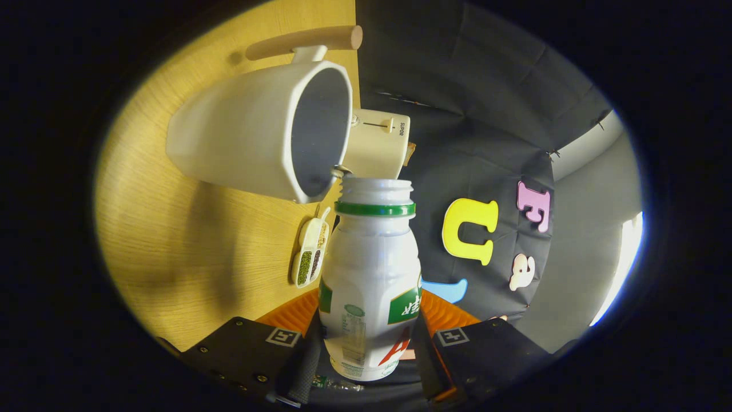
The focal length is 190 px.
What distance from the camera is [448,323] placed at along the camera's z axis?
8.1 cm

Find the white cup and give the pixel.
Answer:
(251, 137)

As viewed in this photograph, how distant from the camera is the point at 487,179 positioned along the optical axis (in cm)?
76.4

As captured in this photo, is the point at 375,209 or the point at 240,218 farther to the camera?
the point at 240,218

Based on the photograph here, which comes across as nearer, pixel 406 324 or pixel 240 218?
pixel 406 324

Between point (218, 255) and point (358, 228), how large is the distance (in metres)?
0.19

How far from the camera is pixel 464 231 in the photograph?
0.72m

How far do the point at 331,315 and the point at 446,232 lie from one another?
71.4 cm

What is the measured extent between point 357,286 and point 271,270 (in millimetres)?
300

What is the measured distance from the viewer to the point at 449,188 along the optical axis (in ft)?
2.45

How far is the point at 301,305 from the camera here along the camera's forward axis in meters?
0.10

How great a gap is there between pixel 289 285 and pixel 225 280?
0.25 meters

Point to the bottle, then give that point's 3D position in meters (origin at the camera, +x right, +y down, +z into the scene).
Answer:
[370,274], at (0.000, 0.031, 0.080)

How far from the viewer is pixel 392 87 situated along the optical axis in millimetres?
748

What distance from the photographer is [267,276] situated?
11.38 inches

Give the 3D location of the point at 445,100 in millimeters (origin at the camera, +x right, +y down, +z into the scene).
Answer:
(396, -680, 759)

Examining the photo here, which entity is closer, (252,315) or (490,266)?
(252,315)

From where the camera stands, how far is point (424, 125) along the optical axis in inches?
31.35

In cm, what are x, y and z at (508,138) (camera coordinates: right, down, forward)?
(83.4, -52.2, 81.4)
